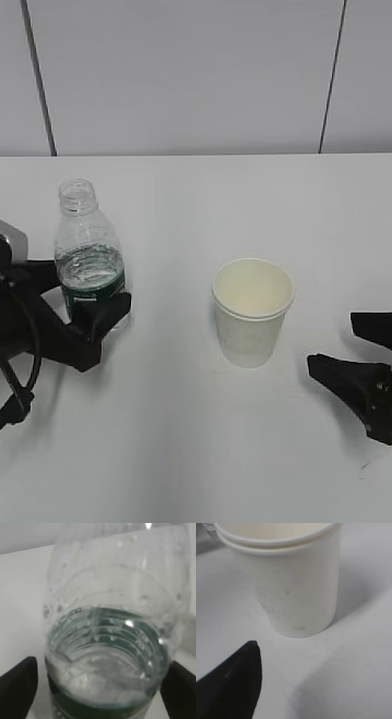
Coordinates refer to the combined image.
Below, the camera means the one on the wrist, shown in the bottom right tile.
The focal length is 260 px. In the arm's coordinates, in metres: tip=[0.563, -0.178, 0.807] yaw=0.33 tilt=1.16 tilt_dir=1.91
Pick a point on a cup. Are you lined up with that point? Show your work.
Cup: at (285, 563)
Spot straight below the gripper: (329, 700)
Gap right in the image ≈ -0.021 m
Gap up in the image ≈ 0.038 m
Image right, in the arm's axes = (cos(yaw), sin(yaw)) = (cos(0.33), sin(0.33)) = (0.946, 0.324)
Image up, in the arm's axes = (-sin(yaw), cos(yaw)) = (-0.324, 0.946)
Move = gap right × image right + gap up × image up = -0.021 × (0.946, 0.324) + 0.038 × (-0.324, 0.946) = (-0.032, 0.029) m
Target = tip + move = (0.563, -0.178) + (-0.032, 0.029) = (0.531, -0.149) m
Length of the move = √((-0.032)² + 0.029²) = 0.043 m
Lined up (within 0.02 m)? 0.043 ≥ 0.02, so no
